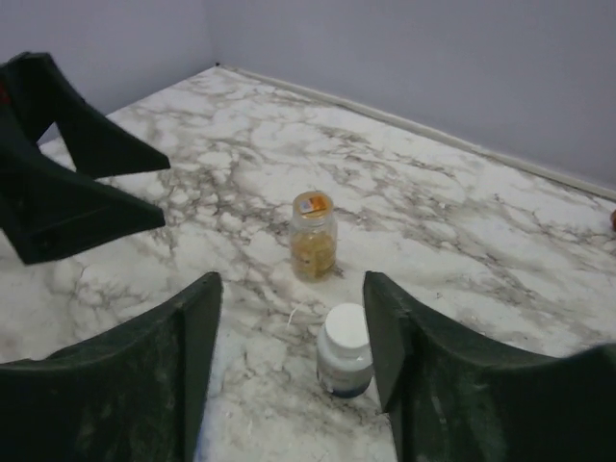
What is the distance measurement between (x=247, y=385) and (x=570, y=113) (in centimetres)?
54.2

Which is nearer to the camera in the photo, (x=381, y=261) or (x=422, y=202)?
(x=381, y=261)

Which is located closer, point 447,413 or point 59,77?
point 447,413

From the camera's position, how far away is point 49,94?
27.9cm

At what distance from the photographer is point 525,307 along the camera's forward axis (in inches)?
15.54

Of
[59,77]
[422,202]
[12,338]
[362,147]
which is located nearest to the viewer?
[59,77]

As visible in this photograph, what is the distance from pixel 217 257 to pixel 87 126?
0.197 meters

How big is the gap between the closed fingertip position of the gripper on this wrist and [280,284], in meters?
0.272

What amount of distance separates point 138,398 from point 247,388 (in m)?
0.287

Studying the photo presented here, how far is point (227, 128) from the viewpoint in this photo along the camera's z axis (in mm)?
648

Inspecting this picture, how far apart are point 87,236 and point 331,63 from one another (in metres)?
0.582

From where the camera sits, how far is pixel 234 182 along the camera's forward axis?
543mm

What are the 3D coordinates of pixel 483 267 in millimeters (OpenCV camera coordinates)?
(200, 39, 434)

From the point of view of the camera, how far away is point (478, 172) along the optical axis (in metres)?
0.558

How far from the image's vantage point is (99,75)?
68.5 centimetres

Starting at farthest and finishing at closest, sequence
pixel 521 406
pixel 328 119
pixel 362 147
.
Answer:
pixel 328 119, pixel 362 147, pixel 521 406

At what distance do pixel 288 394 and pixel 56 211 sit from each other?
0.761 feet

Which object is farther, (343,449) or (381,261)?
(381,261)

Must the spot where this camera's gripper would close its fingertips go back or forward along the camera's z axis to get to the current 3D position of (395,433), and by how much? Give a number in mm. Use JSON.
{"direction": "back", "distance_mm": 48}

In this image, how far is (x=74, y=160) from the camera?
0.310 m

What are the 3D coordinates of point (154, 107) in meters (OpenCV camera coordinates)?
(-0.289, -0.234, 0.702)

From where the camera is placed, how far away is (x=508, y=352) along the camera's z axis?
7.0 cm

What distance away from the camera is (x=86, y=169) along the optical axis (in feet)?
1.040

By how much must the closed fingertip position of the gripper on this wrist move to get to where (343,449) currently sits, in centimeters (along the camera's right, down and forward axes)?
(3.4, 15.6, 15.4)

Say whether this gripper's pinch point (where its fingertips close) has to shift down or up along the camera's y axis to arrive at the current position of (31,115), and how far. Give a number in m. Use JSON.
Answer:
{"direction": "up", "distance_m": 0.100}

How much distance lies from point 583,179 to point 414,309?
59.2 centimetres

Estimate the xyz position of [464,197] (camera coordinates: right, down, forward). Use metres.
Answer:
(0.212, -0.048, 0.519)
